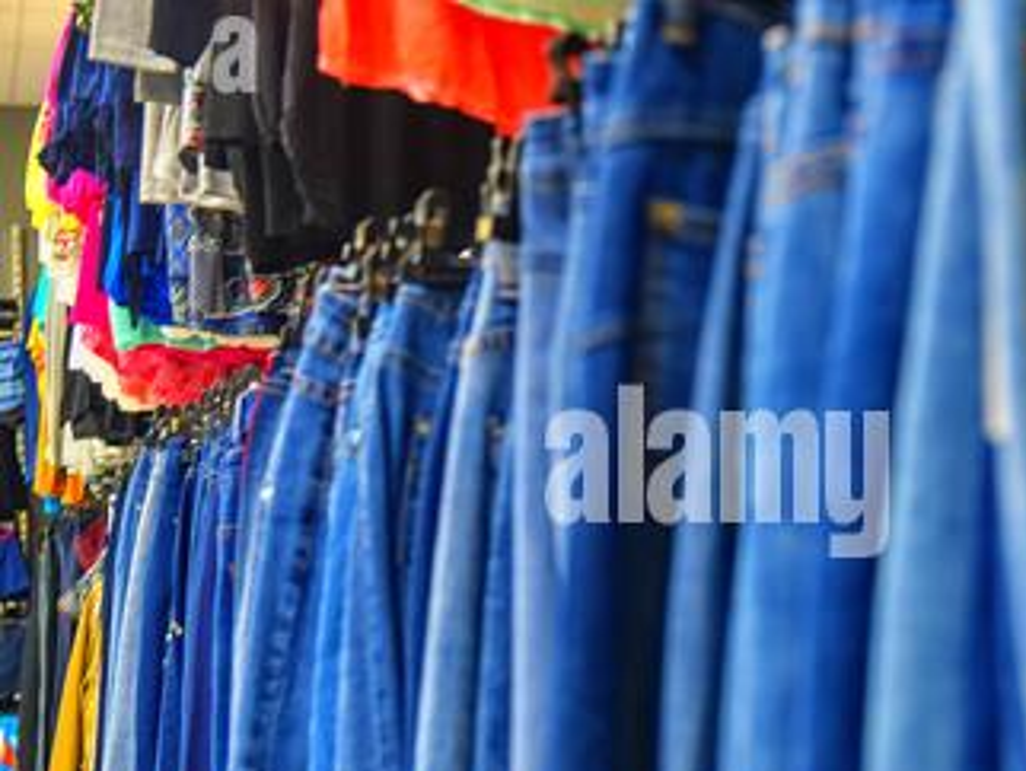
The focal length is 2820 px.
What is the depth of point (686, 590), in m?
2.00
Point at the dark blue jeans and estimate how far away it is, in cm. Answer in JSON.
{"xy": [705, 578], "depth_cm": 199.5}
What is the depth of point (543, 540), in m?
2.21
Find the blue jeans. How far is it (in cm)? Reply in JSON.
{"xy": [536, 479], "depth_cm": 221.0}
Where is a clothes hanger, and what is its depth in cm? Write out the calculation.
Location: (434, 243)
Edges: (428, 189), (434, 285)
Span in the image = sqrt((434 - 428)^2 + (285 - 189)^2) = 96 px
Real span ≈ 9.4 cm
Distance from the camera = focal length * real span / span in the image = 2820 * 9.4 / 96 = 276.1 cm
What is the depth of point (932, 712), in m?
1.75
